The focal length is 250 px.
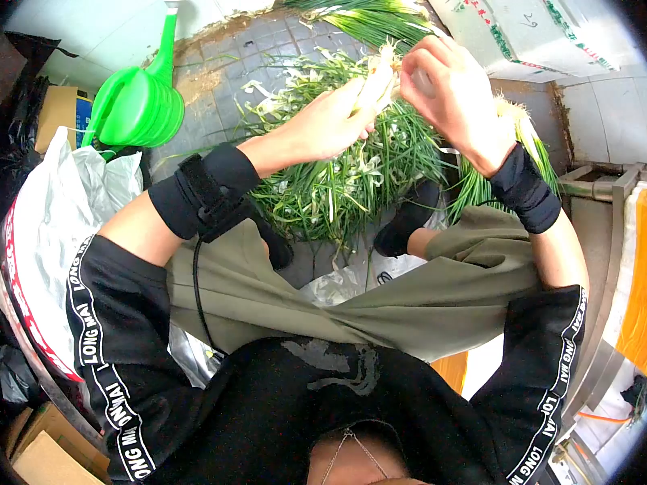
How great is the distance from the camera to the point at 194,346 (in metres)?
0.545

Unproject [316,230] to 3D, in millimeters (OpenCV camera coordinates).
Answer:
(-19, -35, 732)

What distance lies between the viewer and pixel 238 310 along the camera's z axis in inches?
12.58

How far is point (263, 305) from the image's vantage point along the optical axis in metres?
0.358

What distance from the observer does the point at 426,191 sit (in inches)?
28.31

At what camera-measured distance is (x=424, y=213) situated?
0.765 m

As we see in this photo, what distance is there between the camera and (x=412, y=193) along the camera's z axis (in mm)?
707

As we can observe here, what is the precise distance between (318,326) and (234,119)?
2.086 ft

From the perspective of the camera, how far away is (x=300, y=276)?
0.795 m

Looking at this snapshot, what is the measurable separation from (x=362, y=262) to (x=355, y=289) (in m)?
0.171

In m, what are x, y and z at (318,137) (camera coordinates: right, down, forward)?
(-0.004, -0.100, 0.220)

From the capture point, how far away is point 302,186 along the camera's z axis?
645mm

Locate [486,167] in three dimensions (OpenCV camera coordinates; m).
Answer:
(0.167, -0.076, 0.204)

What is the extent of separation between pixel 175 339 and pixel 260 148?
0.506 metres

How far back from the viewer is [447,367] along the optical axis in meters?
0.730

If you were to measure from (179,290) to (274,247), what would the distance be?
0.517 meters

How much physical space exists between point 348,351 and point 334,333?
39mm

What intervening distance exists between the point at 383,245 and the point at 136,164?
79.7cm
